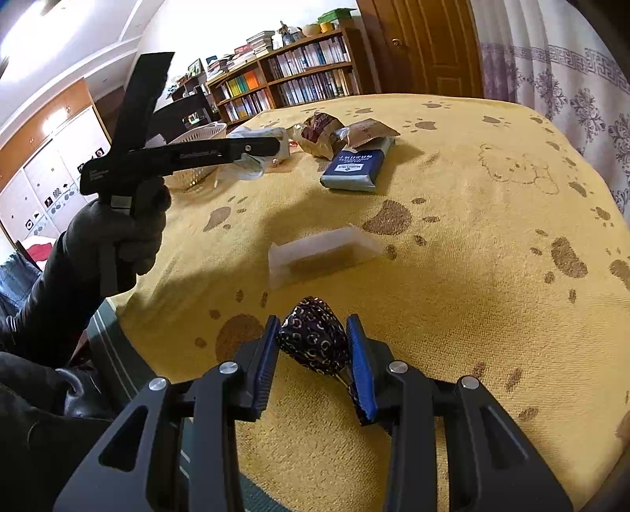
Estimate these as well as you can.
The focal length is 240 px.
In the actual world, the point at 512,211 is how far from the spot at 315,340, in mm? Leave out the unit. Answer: 200
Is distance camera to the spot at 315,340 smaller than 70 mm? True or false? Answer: false
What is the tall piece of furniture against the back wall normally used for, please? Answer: Storing books
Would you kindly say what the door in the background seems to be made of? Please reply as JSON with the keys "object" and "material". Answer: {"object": "door", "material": "wood"}
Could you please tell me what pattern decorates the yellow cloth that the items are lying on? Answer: Brown paw prints
